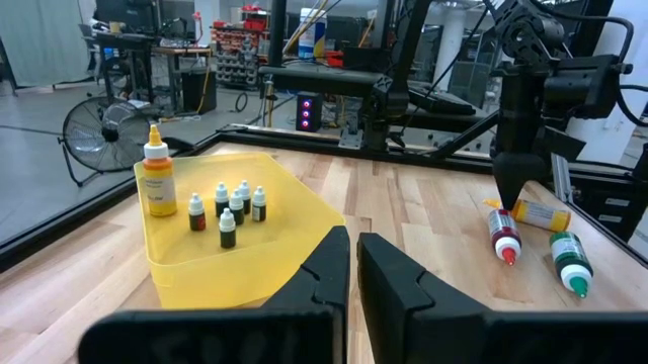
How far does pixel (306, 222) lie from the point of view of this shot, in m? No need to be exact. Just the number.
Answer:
0.48
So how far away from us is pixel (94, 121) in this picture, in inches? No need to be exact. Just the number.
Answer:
97
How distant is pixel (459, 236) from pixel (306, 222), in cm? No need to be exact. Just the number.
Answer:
27
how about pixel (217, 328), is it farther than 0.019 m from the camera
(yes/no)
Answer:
Yes.
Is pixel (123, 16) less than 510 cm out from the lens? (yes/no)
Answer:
Yes.
